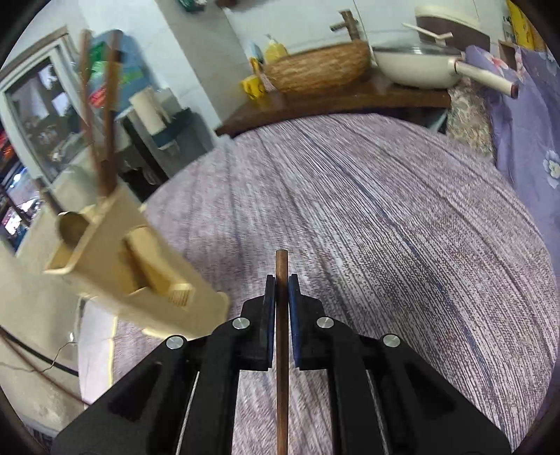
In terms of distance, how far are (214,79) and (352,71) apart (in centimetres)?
52.7

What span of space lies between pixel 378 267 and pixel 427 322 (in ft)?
0.225

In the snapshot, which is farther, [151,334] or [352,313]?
[151,334]

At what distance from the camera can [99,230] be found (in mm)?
87

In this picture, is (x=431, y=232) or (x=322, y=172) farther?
(x=322, y=172)

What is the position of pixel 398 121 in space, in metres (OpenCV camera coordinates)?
(0.219, -0.194, 0.321)

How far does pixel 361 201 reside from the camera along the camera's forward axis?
0.234 meters

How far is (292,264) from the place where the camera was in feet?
0.699

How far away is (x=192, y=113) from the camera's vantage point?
70.4 cm

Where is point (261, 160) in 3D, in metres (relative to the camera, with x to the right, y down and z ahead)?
(-0.035, -0.121, 0.382)

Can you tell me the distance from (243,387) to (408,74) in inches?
26.44

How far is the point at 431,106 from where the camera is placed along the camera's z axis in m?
0.393

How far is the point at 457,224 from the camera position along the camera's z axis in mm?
165

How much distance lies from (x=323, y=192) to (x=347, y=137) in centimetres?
14.4

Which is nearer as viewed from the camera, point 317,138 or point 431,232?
point 431,232

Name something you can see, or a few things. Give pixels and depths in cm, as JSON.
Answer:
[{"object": "holder", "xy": [105, 259], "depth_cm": 9.0}, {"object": "purple striped cloth", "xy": [385, 210], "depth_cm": 21.3}]

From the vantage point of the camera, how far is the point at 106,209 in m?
0.094

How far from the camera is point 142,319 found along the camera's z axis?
0.118 metres
